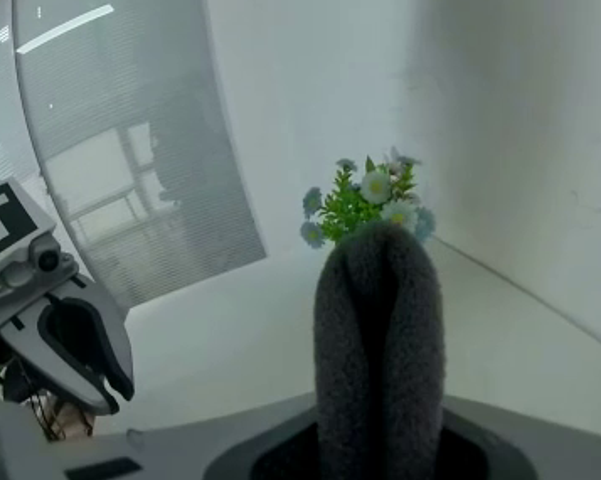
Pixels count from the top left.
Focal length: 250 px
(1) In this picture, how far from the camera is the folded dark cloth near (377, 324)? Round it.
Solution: Close to 0.07 metres.
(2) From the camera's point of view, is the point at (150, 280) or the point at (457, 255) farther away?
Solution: The point at (150, 280) sits farther back.
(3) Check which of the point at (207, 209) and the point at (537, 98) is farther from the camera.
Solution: The point at (207, 209) lies farther out.
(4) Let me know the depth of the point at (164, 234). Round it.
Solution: Looks like 1.67 metres.
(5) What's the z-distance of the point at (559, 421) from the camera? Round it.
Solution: Estimated at 0.11 metres.
